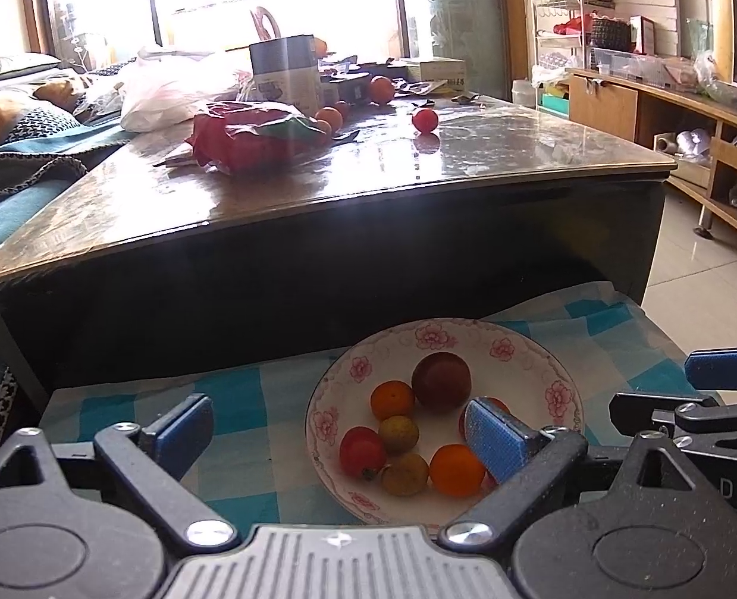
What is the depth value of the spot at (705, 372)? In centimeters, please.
16.1 cm.
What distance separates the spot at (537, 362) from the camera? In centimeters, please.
30.4 cm.
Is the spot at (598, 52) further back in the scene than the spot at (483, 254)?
Yes.
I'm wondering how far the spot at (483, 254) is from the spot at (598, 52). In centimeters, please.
160.0 cm.
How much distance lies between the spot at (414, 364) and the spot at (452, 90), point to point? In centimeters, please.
59.6 cm.
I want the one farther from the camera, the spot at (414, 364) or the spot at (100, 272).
The spot at (414, 364).
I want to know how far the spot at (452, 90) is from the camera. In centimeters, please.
73.3 cm.
